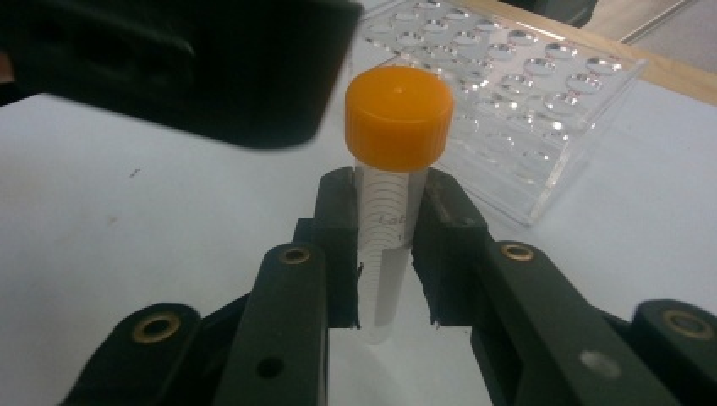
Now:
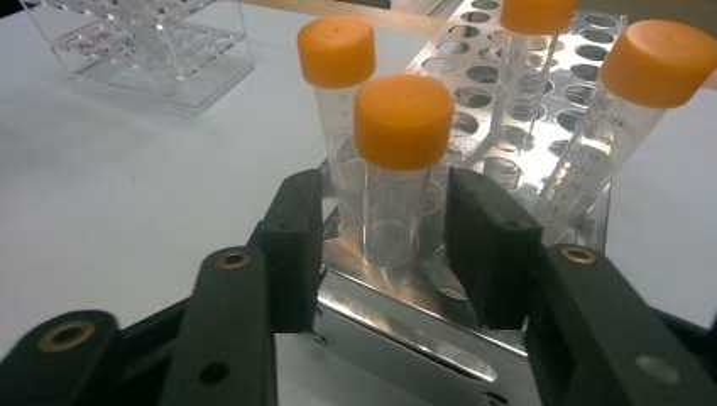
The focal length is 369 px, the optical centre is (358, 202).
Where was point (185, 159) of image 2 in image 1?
hidden
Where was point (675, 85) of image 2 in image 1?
moved
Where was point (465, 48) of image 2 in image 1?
out of view
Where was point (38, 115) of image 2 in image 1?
[322, 169]
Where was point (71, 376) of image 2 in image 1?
on the gripper
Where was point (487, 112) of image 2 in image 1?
out of view
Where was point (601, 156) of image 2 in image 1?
moved
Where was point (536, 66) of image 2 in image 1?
out of view
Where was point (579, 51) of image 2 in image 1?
out of view
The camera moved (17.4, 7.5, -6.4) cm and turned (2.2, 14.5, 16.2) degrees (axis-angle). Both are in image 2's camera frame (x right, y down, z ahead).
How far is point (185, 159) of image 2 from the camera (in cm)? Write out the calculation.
Same point in image 1: hidden, so can't triangulate
Depth ≈ 26.0 cm
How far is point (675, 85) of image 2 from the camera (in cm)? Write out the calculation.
Same point in image 1: it moved, so can't triangulate
Depth ≈ 8.1 cm
